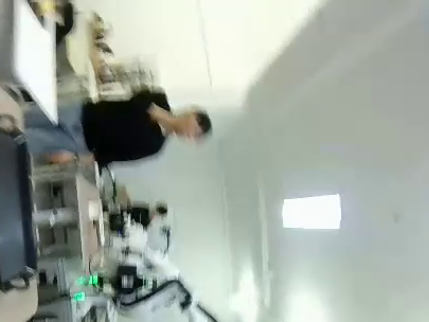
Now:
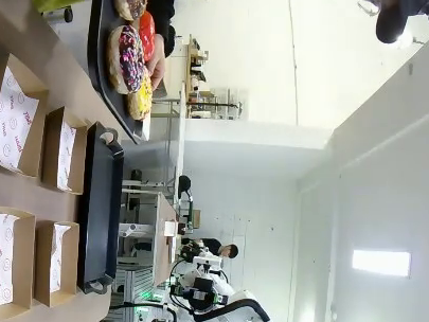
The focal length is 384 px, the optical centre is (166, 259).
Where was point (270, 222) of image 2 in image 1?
[196, 188]
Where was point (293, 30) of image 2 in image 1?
out of view
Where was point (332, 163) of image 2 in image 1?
[250, 121]
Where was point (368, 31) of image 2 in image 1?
out of view
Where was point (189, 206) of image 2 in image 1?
[112, 181]
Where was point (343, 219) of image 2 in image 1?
[268, 175]
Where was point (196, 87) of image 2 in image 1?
[102, 59]
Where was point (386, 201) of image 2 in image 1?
[308, 152]
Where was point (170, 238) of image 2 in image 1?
[95, 218]
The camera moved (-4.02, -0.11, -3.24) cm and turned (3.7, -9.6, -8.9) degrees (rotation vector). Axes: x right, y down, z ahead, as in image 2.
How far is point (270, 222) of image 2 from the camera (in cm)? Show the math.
In image 1: (196, 188)
Lens distortion: small
With the camera's turn undone = (196, 188) rotated by (-3.7, 9.6, 8.9) degrees = (270, 222)
Disparity in x = 270 - 270 = 0 px, too small to triangulate
Depth by eye ≈ 496.0 cm
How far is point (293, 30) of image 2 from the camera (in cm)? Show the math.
In image 1: out of view, so can't triangulate
Depth by eye ≈ 443.8 cm
